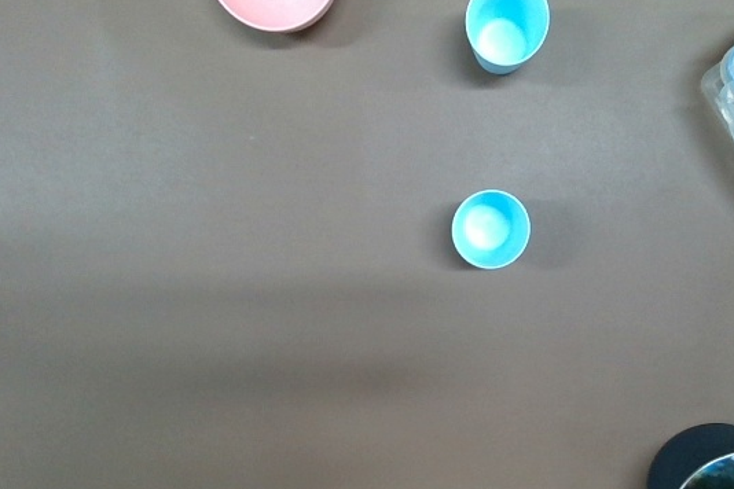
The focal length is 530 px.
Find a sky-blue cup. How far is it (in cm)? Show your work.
Pixel: (507, 24)
Edges: (468, 34), (546, 34)
Apparent size = 546 − 468 = 78 px
True size ≈ 7.5 cm
Distance = focal length × true size / apparent size = 530 × 7.5 / 78 = 51.0 cm
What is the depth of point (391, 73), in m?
0.57
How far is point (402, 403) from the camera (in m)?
0.65
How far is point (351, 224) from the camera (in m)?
0.61
